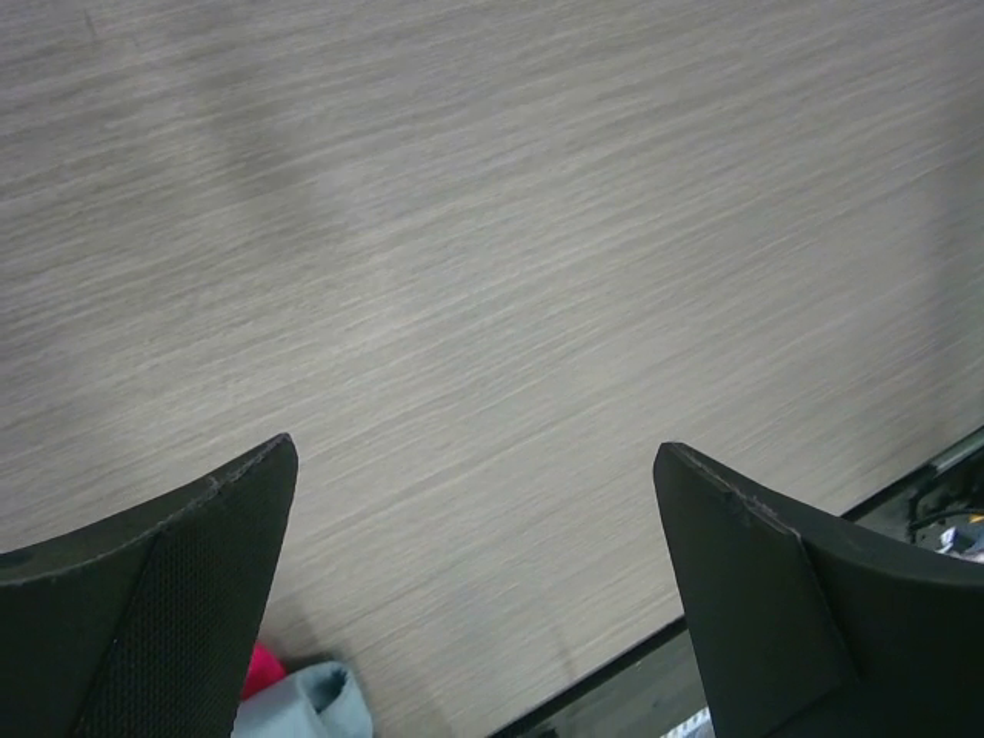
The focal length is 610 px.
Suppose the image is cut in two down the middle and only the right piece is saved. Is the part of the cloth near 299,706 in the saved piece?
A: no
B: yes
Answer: A
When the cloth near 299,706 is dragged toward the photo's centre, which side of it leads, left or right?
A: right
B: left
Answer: A
